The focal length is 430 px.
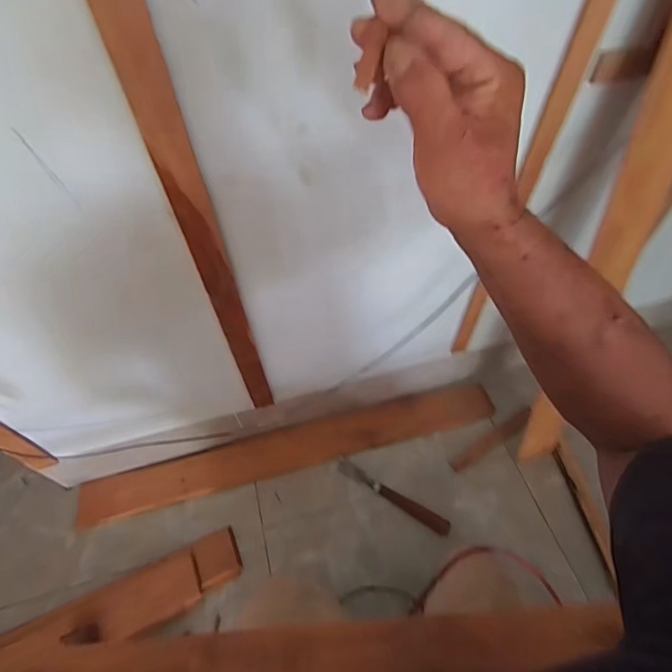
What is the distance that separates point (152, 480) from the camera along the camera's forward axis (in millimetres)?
981

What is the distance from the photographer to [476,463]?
39.87 inches

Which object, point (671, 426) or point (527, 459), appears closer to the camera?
point (671, 426)

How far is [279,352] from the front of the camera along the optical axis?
86.4 centimetres

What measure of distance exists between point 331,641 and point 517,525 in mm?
536

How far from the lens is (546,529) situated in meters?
0.933

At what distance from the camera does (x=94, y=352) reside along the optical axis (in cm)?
68.1

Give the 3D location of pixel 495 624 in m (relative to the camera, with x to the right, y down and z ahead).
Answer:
(0.214, 0.388, 0.579)

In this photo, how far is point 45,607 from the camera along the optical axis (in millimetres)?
855

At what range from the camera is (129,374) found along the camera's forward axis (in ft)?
2.427

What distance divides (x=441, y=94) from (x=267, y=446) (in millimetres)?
945

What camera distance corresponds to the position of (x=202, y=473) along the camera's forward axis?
3.281ft

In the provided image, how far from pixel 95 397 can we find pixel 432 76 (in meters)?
0.768

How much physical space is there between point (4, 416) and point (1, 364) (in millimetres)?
136

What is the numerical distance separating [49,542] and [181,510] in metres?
0.288

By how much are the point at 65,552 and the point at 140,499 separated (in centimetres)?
18.4

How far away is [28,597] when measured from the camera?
2.918 ft

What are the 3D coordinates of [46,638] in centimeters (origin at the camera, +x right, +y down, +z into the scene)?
(-51.0, 53.2, 75.9)

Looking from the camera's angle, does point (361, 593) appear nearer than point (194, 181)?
No

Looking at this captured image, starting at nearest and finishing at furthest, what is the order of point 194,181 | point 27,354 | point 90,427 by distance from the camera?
point 194,181 < point 27,354 < point 90,427

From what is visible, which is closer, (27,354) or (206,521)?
(27,354)

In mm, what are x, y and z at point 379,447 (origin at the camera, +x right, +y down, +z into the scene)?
(106, 269, 1036)

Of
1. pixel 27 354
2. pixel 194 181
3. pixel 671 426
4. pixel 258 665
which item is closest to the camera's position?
pixel 671 426
